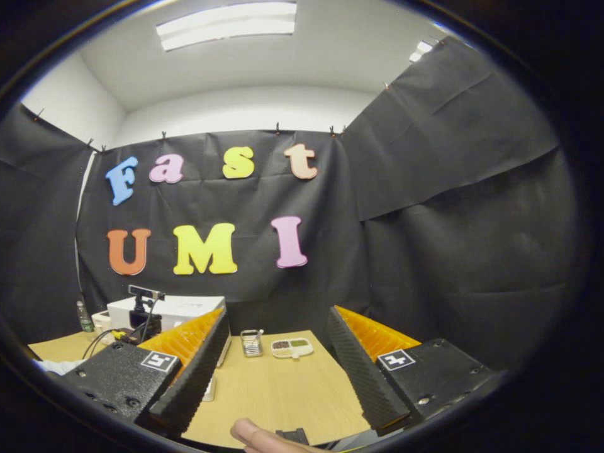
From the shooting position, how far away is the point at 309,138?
4.192 ft

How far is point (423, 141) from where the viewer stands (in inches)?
26.58

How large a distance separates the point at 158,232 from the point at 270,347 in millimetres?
896

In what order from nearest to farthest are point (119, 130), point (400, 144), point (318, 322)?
1. point (400, 144)
2. point (318, 322)
3. point (119, 130)

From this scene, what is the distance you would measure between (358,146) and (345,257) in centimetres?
75.7

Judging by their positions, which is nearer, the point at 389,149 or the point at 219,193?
the point at 389,149

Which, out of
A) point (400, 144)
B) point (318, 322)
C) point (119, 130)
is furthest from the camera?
point (119, 130)

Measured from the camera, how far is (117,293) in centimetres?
73.3

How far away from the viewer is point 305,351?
61.6cm

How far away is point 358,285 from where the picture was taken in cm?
105.9

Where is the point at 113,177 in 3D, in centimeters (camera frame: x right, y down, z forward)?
(-124.8, -39.8, 86.9)

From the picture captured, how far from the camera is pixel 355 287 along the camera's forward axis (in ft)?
3.460

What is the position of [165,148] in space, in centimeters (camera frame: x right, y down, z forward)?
(-89.0, -61.6, 102.3)

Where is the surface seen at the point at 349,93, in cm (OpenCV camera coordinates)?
(71.7, -195.8, 203.7)

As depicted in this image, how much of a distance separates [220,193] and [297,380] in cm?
108.0

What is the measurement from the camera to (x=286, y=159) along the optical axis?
1.195 metres

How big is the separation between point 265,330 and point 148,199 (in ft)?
3.596

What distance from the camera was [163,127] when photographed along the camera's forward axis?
1388mm

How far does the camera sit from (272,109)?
166.5 cm

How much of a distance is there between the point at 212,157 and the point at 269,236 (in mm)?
671

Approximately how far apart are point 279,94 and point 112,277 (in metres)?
2.441

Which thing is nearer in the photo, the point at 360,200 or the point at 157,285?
the point at 157,285
